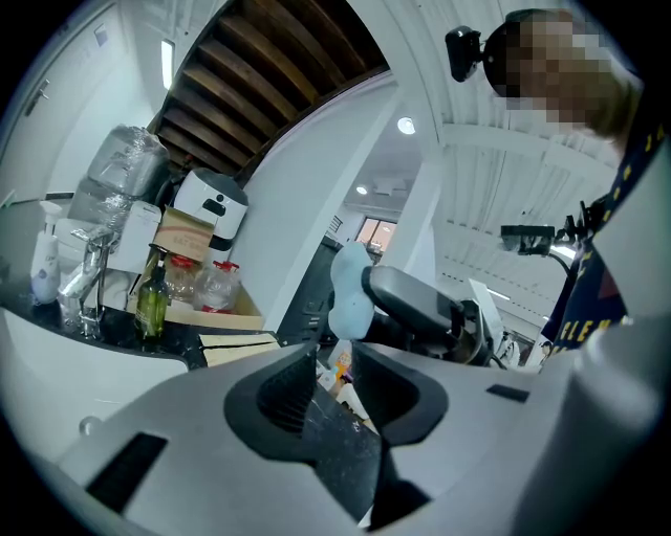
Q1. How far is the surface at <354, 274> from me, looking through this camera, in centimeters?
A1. Around 12 centimeters

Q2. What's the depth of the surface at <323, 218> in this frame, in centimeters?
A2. Around 76 centimeters

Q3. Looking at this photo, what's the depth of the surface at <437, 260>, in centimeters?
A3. Around 387 centimeters

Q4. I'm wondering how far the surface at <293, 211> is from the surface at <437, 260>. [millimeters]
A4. Around 4283 millimeters

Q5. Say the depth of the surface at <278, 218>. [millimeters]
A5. Around 958 millimeters

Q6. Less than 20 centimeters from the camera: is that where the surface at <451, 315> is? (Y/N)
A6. Y

